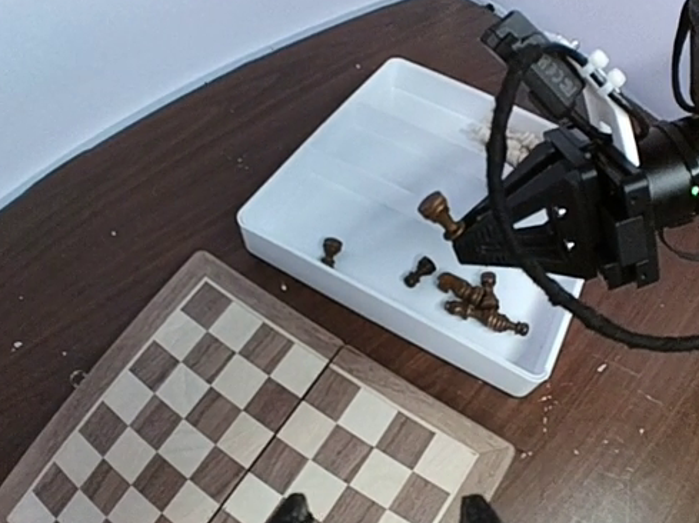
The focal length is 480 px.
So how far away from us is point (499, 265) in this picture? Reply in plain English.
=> The camera is 26 cm from point (499, 265).
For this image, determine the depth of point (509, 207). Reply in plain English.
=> It's 24 cm away.
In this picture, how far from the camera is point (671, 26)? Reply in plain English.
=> Depth: 49 cm.
